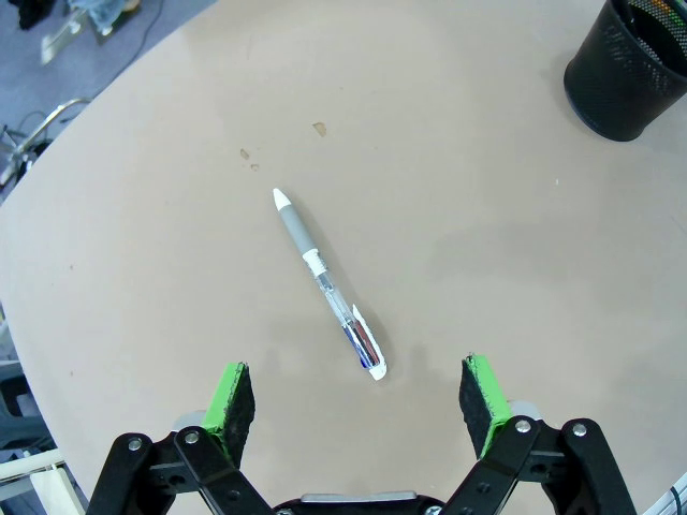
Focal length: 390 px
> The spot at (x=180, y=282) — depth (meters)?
0.264 meters
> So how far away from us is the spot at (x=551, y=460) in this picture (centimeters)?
8.6 centimeters
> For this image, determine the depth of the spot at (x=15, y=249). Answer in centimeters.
29.8 centimeters
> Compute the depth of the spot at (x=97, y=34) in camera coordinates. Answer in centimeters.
140.3 centimeters
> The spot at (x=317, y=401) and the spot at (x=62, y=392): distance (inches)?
9.4 inches
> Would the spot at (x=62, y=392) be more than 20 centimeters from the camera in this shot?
yes
